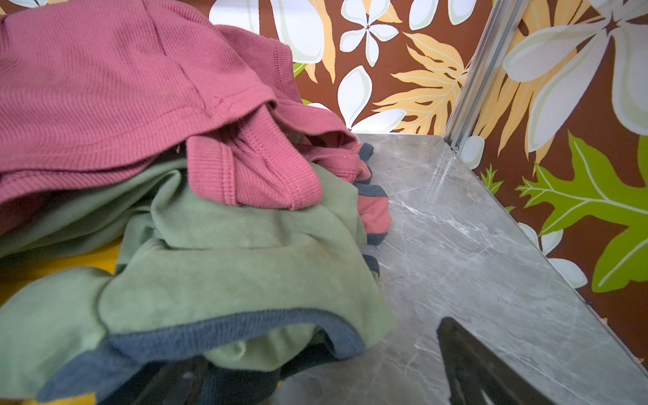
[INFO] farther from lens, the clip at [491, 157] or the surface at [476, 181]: can't see any clip
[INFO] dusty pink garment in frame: yes
